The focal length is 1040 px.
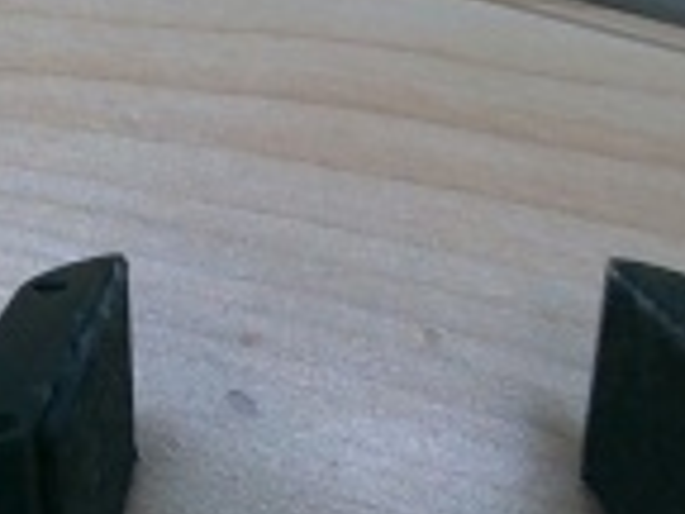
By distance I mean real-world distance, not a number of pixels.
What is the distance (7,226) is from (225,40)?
39mm

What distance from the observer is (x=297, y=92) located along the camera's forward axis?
0.13 m

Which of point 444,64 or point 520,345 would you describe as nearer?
point 520,345

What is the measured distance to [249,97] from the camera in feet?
0.43

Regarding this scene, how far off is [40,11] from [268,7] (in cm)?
3.1

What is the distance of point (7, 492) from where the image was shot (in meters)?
0.07

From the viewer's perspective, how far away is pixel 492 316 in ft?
0.39

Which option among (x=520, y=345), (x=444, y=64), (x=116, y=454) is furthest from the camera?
(x=444, y=64)

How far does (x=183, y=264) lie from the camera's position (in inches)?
4.68

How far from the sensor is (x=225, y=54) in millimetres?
136

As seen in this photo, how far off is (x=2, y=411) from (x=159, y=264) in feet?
0.17

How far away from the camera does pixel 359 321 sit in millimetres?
116

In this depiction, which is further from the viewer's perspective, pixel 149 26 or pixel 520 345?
pixel 149 26

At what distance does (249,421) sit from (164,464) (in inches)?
0.40

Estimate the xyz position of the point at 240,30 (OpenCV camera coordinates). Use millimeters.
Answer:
(-14, -30, 139)

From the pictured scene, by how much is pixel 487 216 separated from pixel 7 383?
6.8cm

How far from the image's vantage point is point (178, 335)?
0.11m

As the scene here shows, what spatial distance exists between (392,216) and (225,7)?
0.04 m

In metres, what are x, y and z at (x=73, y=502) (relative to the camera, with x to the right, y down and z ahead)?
(-0.019, 0.017, 0.071)

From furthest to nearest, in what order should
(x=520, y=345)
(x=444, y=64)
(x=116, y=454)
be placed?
(x=444, y=64) → (x=520, y=345) → (x=116, y=454)

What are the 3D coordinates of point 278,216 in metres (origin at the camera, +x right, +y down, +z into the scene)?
(-0.008, -0.005, 0.123)

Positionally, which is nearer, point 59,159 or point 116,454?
point 116,454

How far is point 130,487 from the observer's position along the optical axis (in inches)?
4.14
